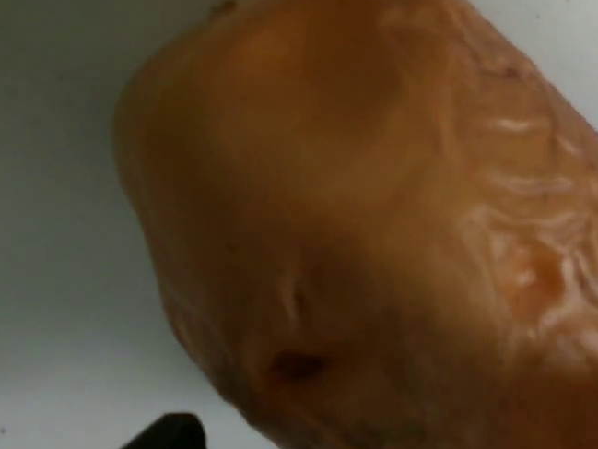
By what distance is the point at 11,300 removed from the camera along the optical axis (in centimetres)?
14.6

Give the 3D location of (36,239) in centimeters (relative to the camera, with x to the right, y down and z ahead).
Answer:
(-4.2, 0.3, 14.3)

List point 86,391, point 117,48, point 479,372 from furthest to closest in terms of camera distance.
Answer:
point 86,391 → point 117,48 → point 479,372

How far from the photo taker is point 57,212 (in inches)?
5.60

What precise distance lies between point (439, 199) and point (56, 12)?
69 mm

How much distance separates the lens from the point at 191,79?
0.104 meters

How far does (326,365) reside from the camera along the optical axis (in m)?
0.097

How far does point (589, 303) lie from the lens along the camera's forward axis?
10.0cm

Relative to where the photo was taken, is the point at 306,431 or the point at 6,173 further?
the point at 6,173

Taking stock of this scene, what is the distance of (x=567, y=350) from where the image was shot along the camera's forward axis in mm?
99

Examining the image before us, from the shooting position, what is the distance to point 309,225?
9.3 cm

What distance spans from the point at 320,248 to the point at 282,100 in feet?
0.060

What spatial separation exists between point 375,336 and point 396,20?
0.038 meters

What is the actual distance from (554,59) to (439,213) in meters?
0.072

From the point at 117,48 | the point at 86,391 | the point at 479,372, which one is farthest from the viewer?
the point at 86,391

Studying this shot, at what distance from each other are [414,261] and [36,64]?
2.78 inches

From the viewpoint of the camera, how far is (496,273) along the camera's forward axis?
0.310ft

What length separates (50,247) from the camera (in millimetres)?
144

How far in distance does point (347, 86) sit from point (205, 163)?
0.019 meters

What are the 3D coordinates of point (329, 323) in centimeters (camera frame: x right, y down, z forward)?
(0.3, 1.1, 9.5)

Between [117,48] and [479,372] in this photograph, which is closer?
[479,372]

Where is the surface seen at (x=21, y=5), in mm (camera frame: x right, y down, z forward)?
(-39, -31, 130)

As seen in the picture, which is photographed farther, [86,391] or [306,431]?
[86,391]
